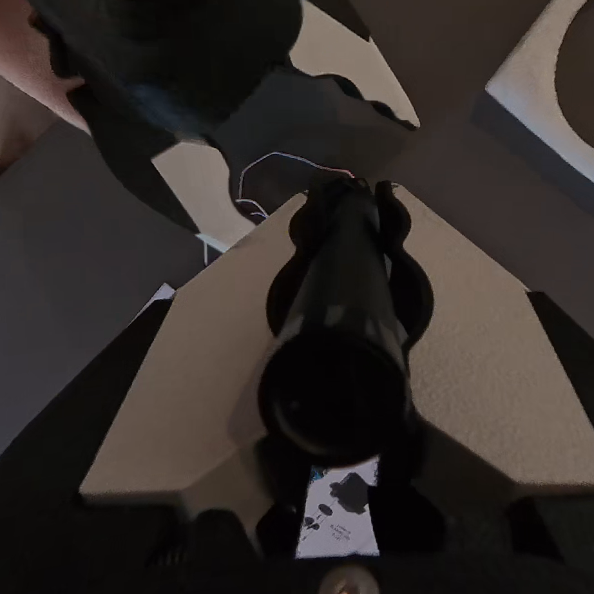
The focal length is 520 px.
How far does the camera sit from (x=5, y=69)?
212 millimetres

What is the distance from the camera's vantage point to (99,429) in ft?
0.255

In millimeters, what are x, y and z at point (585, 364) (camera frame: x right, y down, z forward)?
(45, 10, 77)

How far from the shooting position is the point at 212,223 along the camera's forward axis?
22.7cm

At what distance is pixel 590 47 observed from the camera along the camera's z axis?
9.71 inches

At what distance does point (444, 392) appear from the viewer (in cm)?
7.6

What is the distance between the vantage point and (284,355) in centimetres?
7.0

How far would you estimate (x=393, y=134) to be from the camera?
0.275m

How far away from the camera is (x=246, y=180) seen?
0.294 m

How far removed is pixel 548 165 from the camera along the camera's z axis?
0.885ft
